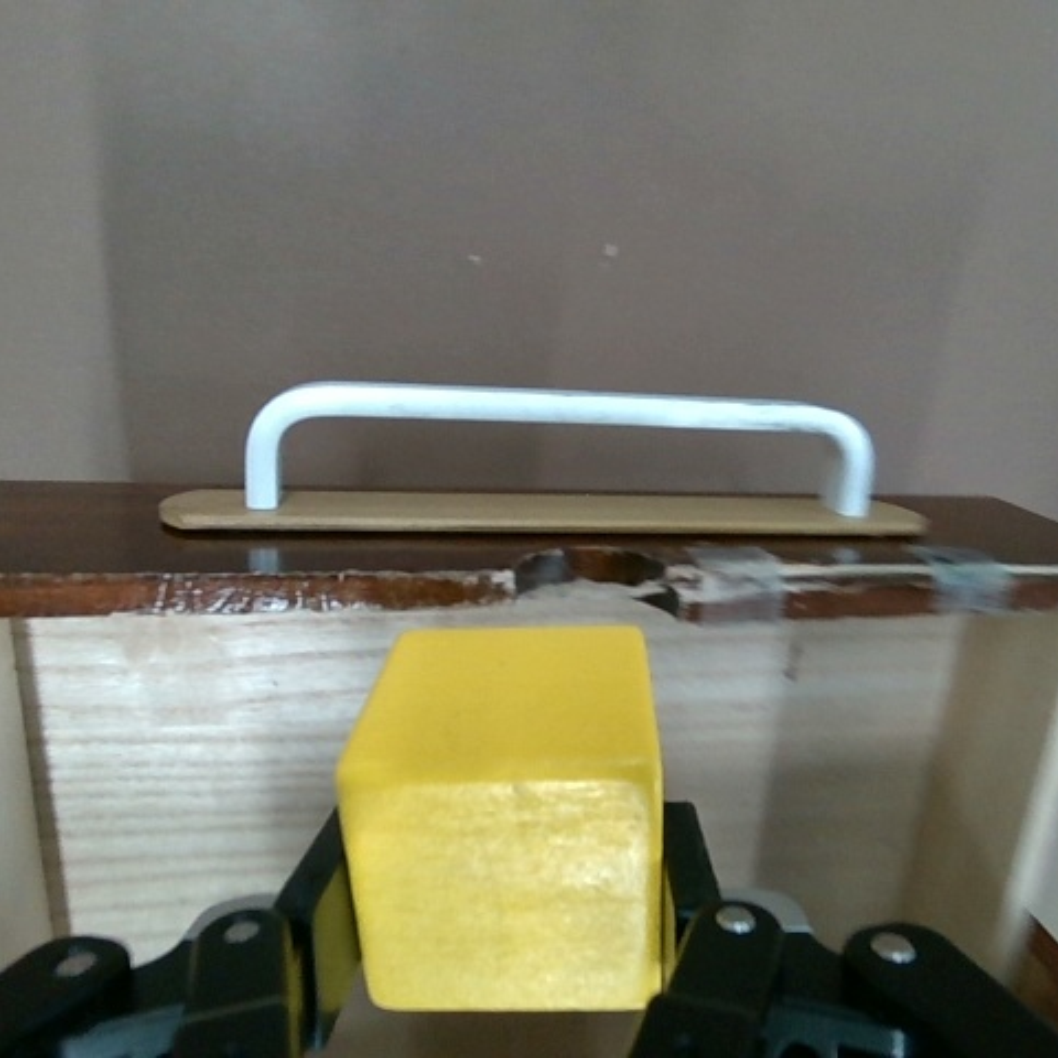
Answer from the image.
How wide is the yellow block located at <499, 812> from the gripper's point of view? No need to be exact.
About 0.05 m.
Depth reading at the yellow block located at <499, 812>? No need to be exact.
Depth: 0.13 m.
